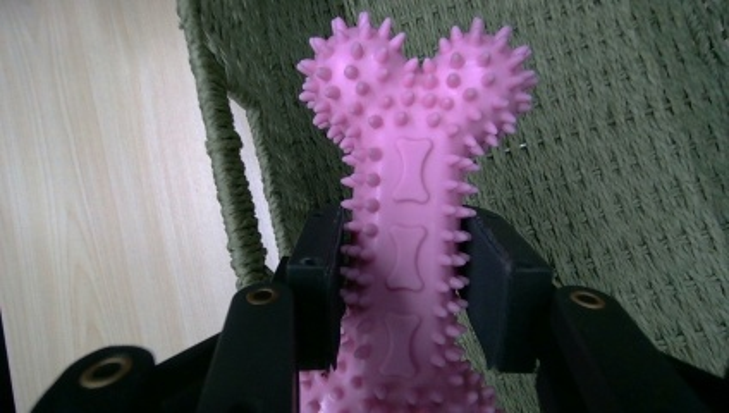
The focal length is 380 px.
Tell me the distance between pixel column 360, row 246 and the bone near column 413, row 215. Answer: Approximately 1.3 centimeters.
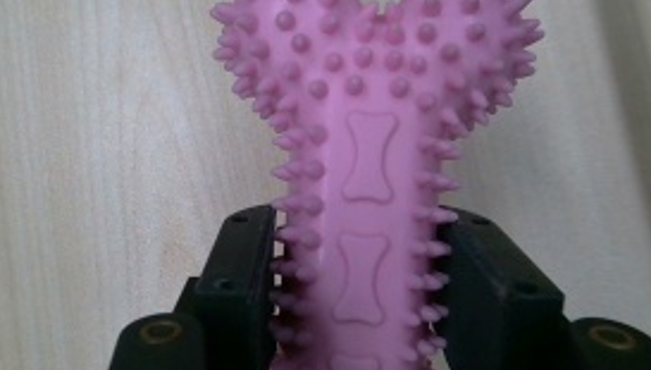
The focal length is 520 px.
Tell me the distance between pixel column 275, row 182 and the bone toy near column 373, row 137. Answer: Approximately 7.4 centimeters.
